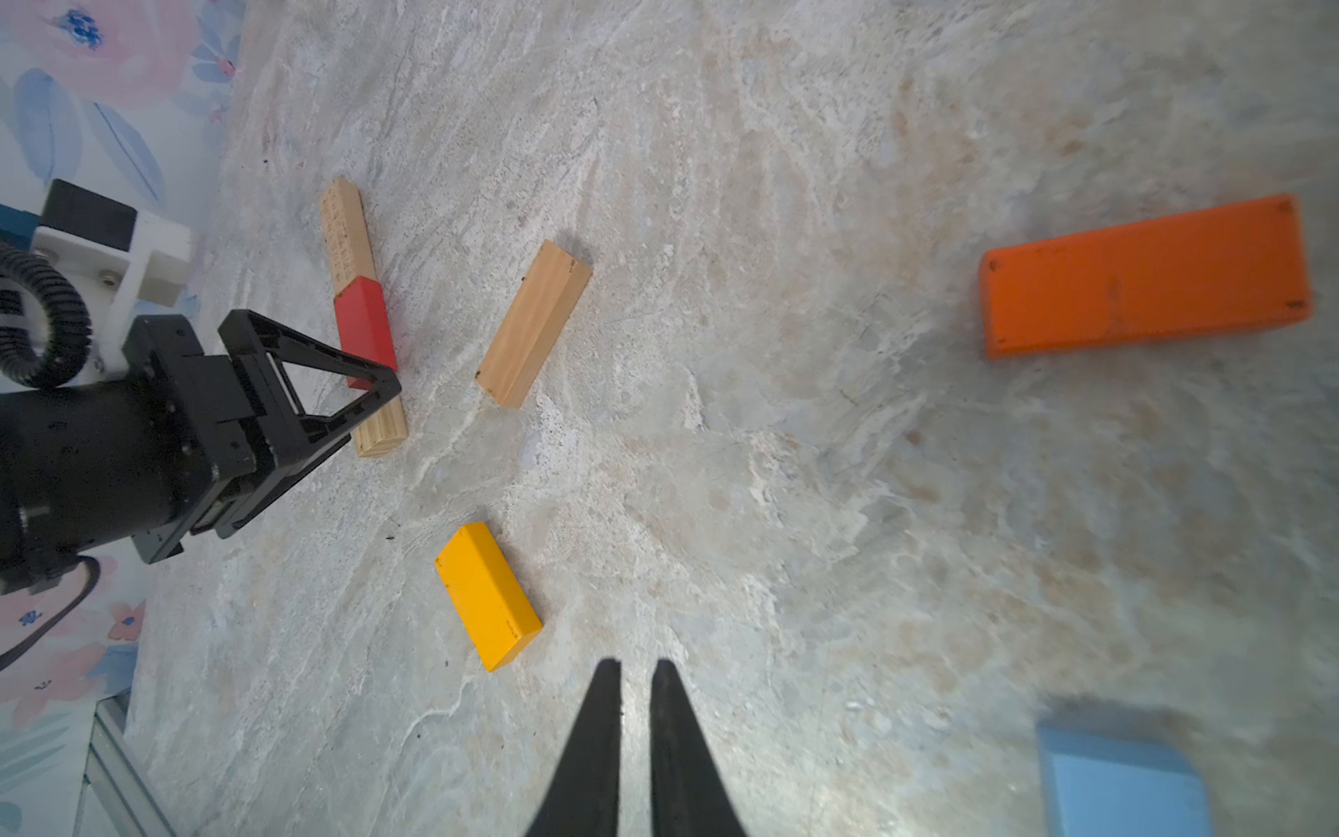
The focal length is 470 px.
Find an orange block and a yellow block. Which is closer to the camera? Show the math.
Orange block: pixel (1145, 277), depth ≈ 12.7 cm
Yellow block: pixel (489, 594), depth ≈ 22.4 cm
Comparison: 12.7 < 22.4
Closer to the camera: orange block
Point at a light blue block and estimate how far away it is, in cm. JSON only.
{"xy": [1124, 782], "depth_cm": 12.1}
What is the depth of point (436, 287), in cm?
28.2
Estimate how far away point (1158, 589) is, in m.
0.13
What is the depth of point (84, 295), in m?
0.20
